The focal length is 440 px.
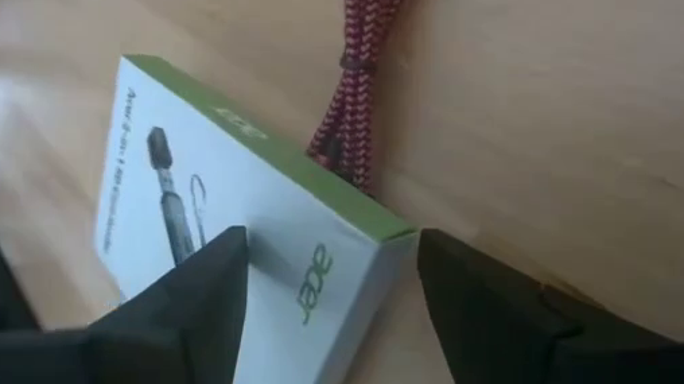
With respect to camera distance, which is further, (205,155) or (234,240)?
(205,155)

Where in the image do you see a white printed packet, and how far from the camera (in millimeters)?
(174,225), 123 millimeters

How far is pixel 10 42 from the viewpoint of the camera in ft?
0.867

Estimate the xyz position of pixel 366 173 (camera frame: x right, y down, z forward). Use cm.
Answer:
(0.6, -0.5, 11.0)

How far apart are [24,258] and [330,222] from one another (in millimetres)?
247

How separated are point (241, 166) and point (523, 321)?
0.221 ft

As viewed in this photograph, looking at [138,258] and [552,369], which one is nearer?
[552,369]

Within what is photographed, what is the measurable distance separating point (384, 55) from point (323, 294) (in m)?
0.061

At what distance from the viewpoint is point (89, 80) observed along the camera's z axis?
202 mm

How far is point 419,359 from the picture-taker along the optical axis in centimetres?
10.7

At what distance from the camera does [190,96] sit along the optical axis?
0.394 ft

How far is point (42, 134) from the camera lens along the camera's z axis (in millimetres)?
235

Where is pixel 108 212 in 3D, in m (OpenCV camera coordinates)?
(-0.081, 0.007, 0.147)

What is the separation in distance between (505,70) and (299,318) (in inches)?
2.75

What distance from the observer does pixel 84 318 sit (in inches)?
8.03

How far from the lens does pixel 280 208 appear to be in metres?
0.097

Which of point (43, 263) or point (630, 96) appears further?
point (43, 263)

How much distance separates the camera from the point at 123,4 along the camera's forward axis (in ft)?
0.604
